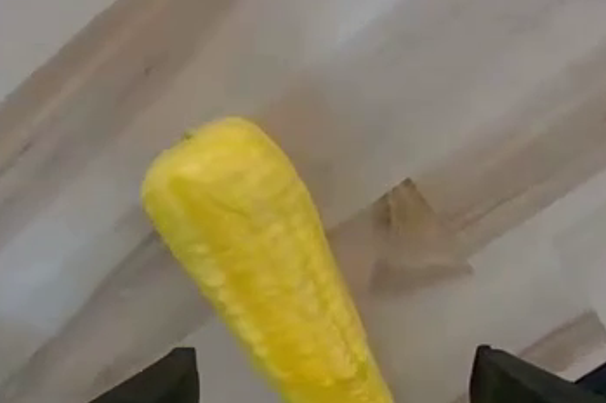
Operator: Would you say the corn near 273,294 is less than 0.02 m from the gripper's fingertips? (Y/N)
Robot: N
